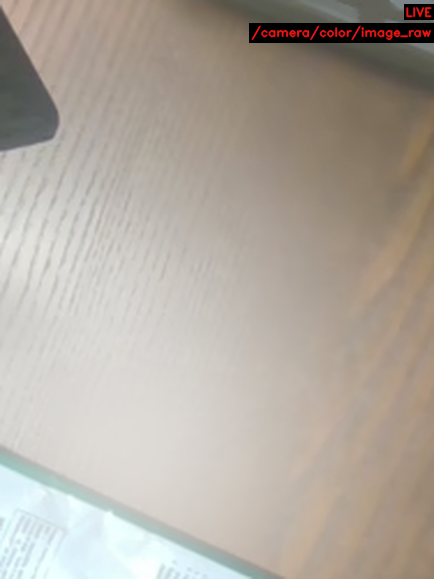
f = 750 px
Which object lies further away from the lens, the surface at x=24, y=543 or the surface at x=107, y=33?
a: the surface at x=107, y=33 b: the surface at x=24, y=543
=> a: the surface at x=107, y=33
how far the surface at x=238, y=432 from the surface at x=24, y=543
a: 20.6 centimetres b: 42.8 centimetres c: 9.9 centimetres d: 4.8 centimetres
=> c: 9.9 centimetres
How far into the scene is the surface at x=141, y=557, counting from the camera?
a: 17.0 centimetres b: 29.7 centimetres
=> b: 29.7 centimetres
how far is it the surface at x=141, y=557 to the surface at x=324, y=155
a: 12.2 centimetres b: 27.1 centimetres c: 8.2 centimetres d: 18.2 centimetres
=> d: 18.2 centimetres
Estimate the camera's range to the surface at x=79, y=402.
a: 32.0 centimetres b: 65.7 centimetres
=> a: 32.0 centimetres
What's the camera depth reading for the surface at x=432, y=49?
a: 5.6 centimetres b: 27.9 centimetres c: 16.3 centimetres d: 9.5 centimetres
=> b: 27.9 centimetres
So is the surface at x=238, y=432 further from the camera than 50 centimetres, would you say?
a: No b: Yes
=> a: No
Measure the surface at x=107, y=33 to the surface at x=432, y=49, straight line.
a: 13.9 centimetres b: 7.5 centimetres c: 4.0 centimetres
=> a: 13.9 centimetres
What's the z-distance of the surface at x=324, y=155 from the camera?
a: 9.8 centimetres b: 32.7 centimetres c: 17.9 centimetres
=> b: 32.7 centimetres
